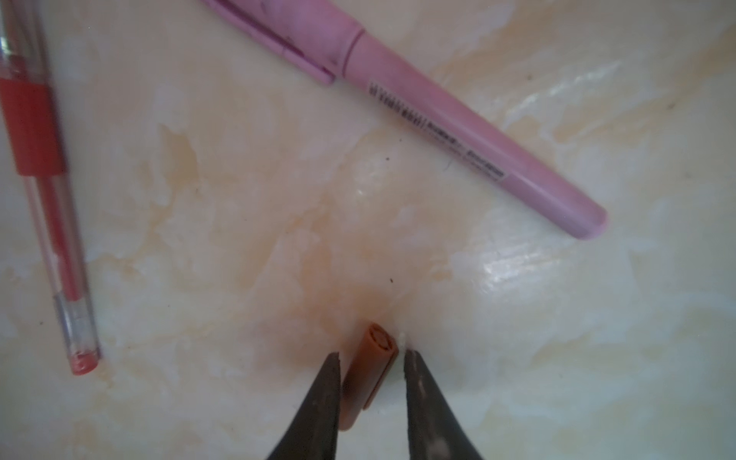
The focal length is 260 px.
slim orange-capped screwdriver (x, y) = Not in view
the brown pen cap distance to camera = 9 centimeters
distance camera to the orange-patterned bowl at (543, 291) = Orange-patterned bowl not found
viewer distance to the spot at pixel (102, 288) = 11 centimeters
